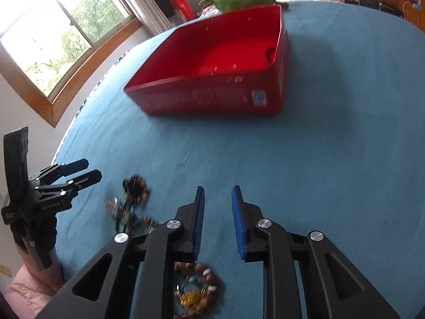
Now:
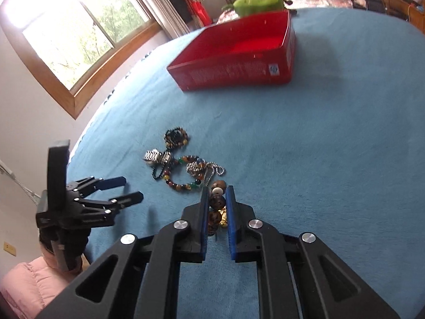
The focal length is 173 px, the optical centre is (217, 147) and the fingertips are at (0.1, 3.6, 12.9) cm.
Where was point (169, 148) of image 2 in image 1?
[129, 201]
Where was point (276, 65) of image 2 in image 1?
[262, 91]
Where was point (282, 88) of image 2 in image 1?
[269, 123]
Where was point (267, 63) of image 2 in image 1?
[251, 89]
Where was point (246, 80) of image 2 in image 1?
[221, 109]
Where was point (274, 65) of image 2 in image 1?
[260, 92]
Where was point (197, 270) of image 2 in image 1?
out of view
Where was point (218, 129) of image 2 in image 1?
[182, 185]
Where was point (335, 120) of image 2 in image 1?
[339, 185]
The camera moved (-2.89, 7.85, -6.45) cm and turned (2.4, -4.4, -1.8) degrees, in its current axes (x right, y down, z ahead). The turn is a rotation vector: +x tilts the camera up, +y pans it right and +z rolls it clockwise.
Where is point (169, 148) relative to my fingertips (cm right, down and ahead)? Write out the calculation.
Same point in image 1: (129, 201)
Lens distortion: too large to triangulate
Depth ≈ 28.2 cm
Right of the camera ≈ -7.9 cm
Down from the camera ≈ 0.3 cm
Offset = (right, down, depth) − fingertips = (-7.9, 0.3, 28.2) − (0.1, 3.6, 12.9) = (-8.0, -3.3, 15.3) cm
Between the fingers? no
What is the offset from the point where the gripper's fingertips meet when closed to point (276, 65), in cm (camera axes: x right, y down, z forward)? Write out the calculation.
Same point in image 1: (262, 91)
Lens distortion: too large to triangulate
Depth ≈ 23.2 cm
Right of the camera ≈ 9.0 cm
Down from the camera ≈ -12.5 cm
Offset = (right, down, depth) − fingertips = (9.0, -12.5, 23.2) − (0.1, 3.6, 12.9) = (8.9, -16.1, 10.3) cm
Between the fingers? no
